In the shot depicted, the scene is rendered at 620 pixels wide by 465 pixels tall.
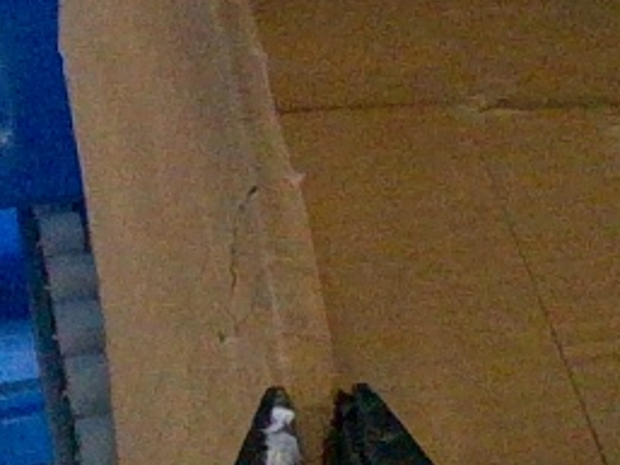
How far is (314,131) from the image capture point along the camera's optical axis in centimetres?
37.6

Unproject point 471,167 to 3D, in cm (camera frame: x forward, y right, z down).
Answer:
(38.8, 6.3, -2.6)

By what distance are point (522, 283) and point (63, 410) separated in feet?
0.694

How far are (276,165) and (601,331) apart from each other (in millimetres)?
284

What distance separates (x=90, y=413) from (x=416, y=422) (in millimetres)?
168

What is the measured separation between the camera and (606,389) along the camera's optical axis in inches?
13.76

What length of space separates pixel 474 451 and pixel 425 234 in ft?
0.271

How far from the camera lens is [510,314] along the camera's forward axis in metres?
0.357

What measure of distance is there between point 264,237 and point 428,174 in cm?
28.5

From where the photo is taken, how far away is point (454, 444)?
32.1 centimetres

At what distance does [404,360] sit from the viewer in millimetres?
334

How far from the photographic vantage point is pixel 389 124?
15.26 inches

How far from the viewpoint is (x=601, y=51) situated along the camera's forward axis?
39.2cm

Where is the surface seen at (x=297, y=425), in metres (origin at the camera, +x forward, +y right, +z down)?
(0.089, -0.001, 0.017)

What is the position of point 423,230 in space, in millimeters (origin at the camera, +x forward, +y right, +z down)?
(366, 41, -1)

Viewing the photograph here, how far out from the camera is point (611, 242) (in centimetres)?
38.7

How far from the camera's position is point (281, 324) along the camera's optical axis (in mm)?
97

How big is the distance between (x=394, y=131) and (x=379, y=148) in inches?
0.44
